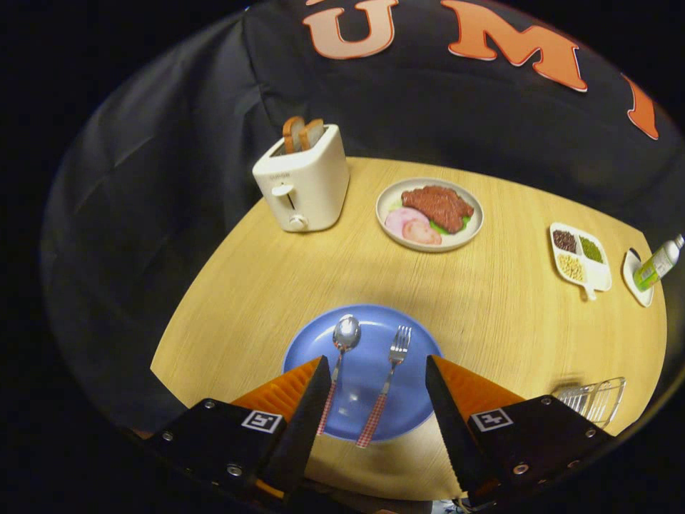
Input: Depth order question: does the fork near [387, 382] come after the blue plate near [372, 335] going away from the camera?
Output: no
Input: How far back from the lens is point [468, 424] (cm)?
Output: 5.8 cm
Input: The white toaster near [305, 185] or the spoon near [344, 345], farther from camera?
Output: the white toaster
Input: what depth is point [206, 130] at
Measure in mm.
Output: 540 mm
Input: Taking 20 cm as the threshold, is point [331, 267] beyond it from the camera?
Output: yes
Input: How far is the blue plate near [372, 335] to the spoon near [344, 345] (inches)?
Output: 1.5 in
